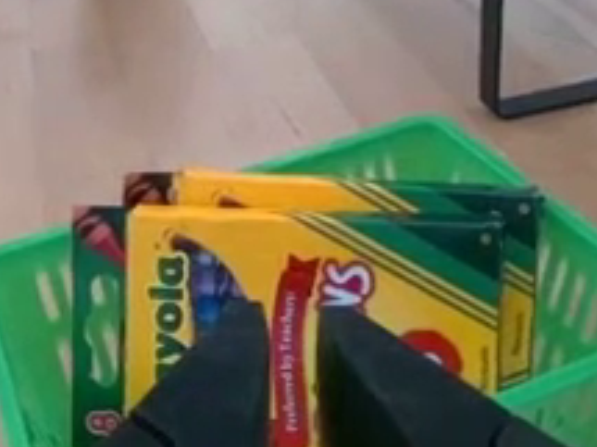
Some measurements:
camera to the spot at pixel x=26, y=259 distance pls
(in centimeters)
24.5 cm.

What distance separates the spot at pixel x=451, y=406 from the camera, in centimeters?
7.9 cm.

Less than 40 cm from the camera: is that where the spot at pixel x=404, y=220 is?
Yes.

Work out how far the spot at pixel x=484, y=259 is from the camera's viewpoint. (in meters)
0.231 m.

